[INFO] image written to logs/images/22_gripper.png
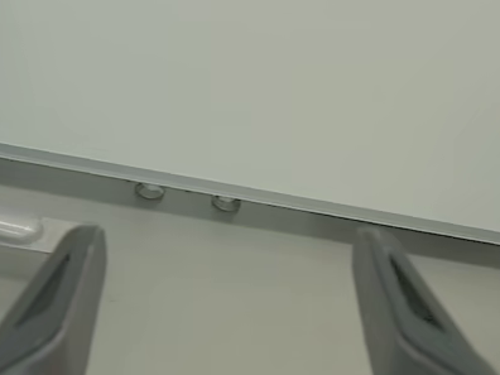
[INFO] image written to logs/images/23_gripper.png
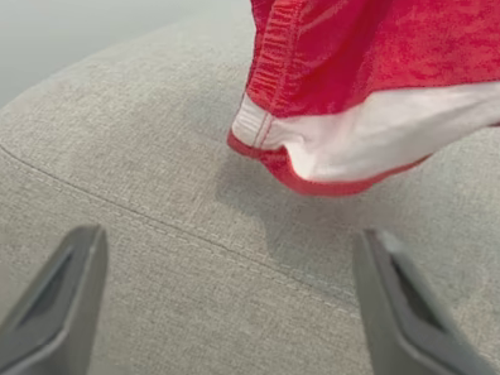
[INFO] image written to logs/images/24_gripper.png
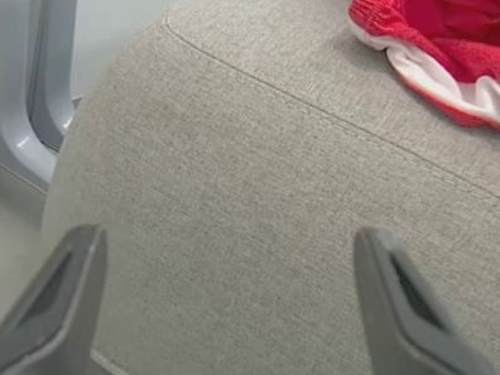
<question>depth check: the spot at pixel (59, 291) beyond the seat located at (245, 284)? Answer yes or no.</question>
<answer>No</answer>
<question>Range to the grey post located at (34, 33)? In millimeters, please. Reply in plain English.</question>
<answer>The scene depth at the grey post located at (34, 33) is 619 millimeters.</answer>
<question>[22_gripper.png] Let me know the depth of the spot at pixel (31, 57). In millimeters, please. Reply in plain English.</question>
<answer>The z-distance from the camera to the spot at pixel (31, 57) is 606 millimeters.</answer>
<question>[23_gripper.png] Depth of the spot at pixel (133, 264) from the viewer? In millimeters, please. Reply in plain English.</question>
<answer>In camera coordinates, the spot at pixel (133, 264) has a depth of 305 millimeters.</answer>
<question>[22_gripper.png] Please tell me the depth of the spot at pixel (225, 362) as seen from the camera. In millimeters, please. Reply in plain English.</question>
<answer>The z-distance from the camera to the spot at pixel (225, 362) is 630 millimeters.</answer>
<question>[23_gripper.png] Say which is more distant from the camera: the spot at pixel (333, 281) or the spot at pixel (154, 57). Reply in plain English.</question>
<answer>Measured from the camera, the farther of the spot at pixel (333, 281) and the spot at pixel (154, 57) is the spot at pixel (154, 57).</answer>
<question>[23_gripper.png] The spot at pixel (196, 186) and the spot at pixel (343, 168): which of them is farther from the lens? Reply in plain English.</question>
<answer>Ranking the spot at pixel (196, 186) and the spot at pixel (343, 168) by depth, the farther comes out as the spot at pixel (196, 186).</answer>
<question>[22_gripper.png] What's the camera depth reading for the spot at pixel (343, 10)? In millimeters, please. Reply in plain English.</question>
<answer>The distance from the camera to the spot at pixel (343, 10) comes out to 593 millimeters.</answer>
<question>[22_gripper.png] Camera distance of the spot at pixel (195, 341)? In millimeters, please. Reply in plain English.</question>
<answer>Along the camera's viewing axis, the spot at pixel (195, 341) is 640 millimeters out.</answer>
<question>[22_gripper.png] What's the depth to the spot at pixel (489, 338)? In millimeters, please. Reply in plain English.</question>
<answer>The camera sees the spot at pixel (489, 338) at a depth of 751 millimeters.</answer>
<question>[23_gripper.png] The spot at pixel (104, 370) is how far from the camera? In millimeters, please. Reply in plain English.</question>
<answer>The camera sees the spot at pixel (104, 370) at a depth of 312 millimeters.</answer>
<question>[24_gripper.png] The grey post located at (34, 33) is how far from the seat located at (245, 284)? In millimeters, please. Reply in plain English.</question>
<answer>The actual distance between the seat located at (245, 284) and the grey post located at (34, 33) is close to 422 millimeters.</answer>
